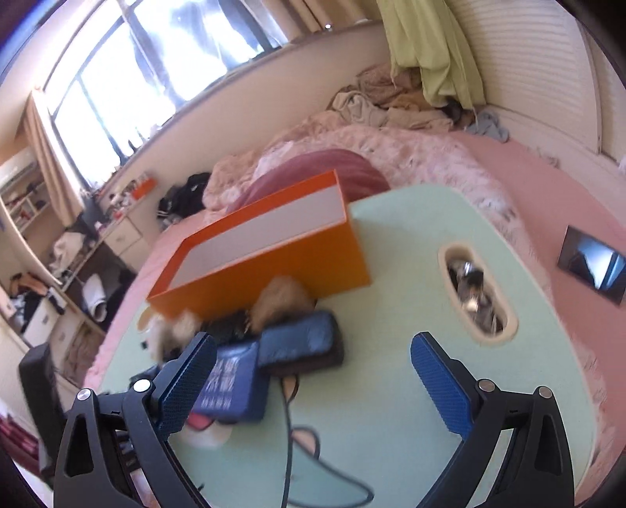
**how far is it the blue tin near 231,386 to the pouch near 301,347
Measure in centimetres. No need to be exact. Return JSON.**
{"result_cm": 6}

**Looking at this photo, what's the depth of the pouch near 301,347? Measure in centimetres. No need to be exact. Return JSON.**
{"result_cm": 16}

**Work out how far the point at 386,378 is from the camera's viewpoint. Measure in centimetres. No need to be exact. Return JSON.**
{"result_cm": 15}

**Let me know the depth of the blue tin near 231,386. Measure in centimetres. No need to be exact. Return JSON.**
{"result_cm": 16}

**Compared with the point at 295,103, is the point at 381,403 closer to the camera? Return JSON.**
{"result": true}

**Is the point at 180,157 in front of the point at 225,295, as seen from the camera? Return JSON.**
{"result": false}

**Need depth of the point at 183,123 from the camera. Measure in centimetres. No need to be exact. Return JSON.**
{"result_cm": 98}

